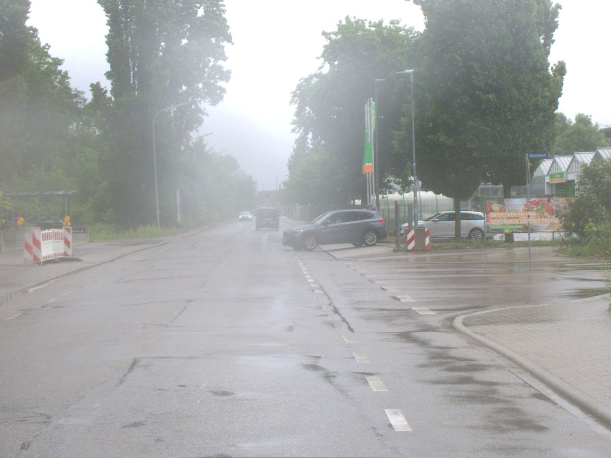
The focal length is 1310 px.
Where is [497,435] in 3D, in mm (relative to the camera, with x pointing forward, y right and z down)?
(9360, 1372, 1463)

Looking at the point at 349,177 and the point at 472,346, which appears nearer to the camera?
the point at 472,346

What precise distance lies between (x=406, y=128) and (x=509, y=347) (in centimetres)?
5707

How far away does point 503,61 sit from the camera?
1842 inches

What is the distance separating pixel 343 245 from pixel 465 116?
378 inches

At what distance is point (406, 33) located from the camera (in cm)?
7240

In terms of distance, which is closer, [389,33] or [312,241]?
[312,241]

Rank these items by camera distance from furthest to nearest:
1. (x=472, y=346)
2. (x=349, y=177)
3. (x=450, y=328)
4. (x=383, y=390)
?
(x=349, y=177)
(x=450, y=328)
(x=472, y=346)
(x=383, y=390)

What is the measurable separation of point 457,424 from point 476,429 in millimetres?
176

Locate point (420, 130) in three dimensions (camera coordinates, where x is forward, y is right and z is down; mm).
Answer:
(60150, 5278, -4479)

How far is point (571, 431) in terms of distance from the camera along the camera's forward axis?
9.73 m

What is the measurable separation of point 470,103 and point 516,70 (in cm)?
199

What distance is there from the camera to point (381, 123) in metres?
67.4

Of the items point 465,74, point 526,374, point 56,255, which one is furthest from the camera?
point 465,74

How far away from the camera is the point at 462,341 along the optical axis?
15899mm

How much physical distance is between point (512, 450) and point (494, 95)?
127ft

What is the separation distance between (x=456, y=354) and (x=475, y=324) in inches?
178

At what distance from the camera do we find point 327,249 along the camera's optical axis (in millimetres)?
54208

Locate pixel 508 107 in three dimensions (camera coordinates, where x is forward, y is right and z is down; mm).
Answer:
(46455, 7176, -4262)

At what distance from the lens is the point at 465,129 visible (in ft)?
156

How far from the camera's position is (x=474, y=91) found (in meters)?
46.9

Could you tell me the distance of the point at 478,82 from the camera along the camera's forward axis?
4699cm

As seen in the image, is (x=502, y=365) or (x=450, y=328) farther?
(x=450, y=328)
